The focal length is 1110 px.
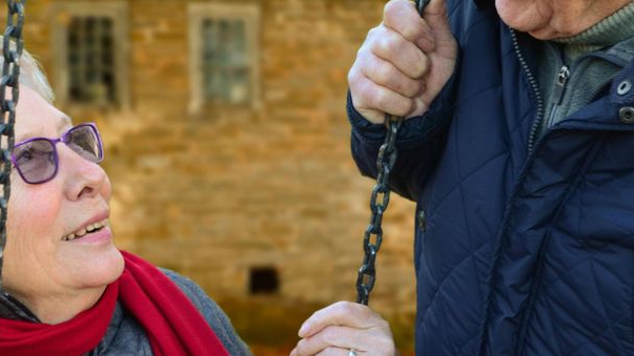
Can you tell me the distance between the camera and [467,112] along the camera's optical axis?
84.1 inches

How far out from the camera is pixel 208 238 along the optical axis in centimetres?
1482

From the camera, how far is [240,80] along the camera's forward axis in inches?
592

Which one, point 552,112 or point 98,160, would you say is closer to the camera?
point 552,112

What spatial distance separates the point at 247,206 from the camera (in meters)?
15.0

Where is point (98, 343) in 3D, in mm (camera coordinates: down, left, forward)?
(346, 457, 2347)

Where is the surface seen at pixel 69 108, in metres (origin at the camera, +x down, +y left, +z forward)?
(-0.90, 3.20, 14.39)

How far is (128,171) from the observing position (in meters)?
14.4

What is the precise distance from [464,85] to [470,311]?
44 centimetres

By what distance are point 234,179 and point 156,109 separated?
1.40 m

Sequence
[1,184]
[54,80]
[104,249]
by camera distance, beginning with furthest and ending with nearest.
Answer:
1. [54,80]
2. [104,249]
3. [1,184]

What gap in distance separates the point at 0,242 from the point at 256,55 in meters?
13.1

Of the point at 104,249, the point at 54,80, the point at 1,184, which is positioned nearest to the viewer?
the point at 1,184

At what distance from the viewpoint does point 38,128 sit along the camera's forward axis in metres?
2.25

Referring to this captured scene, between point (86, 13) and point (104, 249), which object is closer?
point (104, 249)

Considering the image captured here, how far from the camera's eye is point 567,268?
195 cm

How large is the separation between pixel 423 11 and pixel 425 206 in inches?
15.4

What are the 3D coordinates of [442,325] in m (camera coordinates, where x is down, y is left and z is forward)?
(0.29, -0.24, 2.18)

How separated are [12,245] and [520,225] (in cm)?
99

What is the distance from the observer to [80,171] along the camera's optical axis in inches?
89.5

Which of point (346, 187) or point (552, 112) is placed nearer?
point (552, 112)

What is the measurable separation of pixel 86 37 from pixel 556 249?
43.3 feet

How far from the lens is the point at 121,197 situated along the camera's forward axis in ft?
47.4
